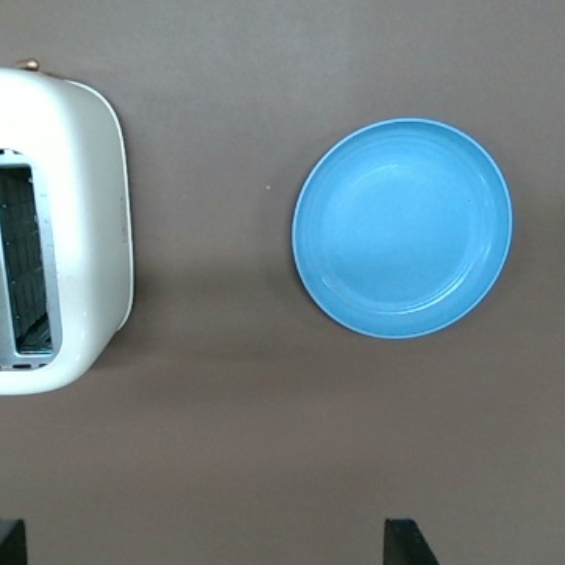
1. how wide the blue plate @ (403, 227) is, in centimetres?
roughly 19.8 centimeters
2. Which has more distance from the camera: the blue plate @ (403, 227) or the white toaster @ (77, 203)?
Looks like the blue plate.
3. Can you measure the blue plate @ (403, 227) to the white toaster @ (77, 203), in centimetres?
Looks like 30.2 centimeters.
